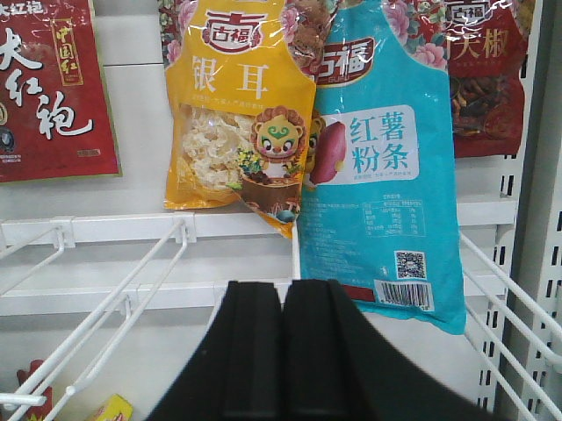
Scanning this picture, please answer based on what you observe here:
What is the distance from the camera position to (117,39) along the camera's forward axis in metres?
0.501

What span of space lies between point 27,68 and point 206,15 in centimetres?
19.9

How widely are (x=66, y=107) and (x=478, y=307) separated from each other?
1.933 ft

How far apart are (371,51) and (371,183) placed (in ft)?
0.416

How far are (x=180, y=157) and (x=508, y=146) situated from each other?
14.62 inches

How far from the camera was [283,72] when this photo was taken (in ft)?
1.376

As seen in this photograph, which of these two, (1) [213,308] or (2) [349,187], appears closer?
(2) [349,187]

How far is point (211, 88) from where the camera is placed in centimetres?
44.6

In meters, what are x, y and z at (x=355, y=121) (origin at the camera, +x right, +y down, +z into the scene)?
(0.073, -0.073, 0.426)

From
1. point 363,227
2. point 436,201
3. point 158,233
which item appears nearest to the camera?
point 436,201

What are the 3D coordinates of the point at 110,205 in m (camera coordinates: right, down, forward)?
(-0.218, 0.013, 0.556)

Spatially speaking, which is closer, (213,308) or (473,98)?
(473,98)

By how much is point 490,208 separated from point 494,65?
0.176m

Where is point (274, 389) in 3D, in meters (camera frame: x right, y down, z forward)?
(-0.001, 0.034, 0.075)

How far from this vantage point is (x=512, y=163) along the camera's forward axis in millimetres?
551

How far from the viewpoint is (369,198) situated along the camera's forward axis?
0.440 meters

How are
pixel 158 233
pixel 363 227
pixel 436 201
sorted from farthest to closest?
pixel 158 233, pixel 363 227, pixel 436 201

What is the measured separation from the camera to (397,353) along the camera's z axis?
80 mm

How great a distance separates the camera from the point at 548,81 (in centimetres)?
53.1

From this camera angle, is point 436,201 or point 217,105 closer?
point 436,201

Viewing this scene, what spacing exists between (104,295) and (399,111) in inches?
17.03

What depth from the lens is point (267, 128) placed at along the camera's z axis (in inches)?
17.17

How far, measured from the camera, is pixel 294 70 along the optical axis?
1.373ft
